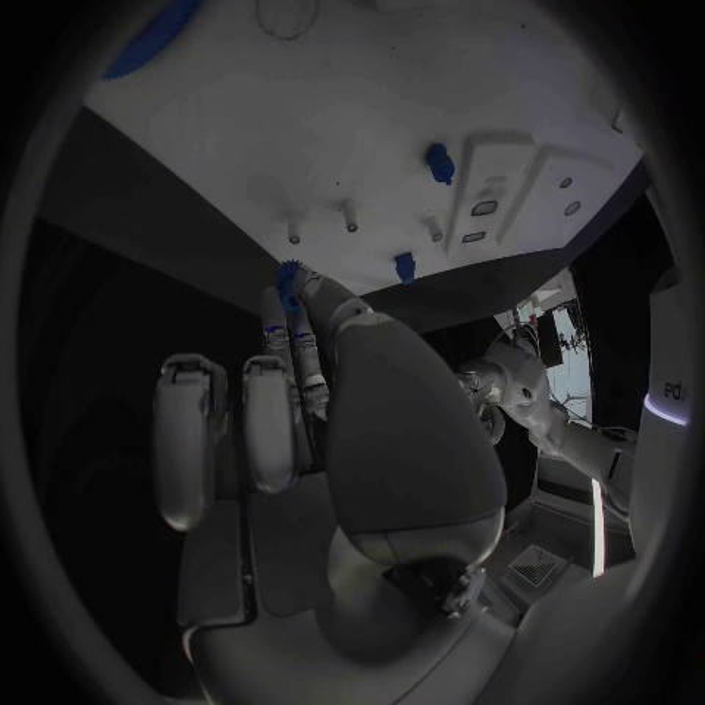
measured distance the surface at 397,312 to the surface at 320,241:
24cm
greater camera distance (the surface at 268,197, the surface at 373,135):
The surface at 268,197
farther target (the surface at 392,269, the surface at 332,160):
The surface at 392,269
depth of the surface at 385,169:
10cm
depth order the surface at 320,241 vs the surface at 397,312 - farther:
The surface at 397,312
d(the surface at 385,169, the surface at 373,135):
2cm
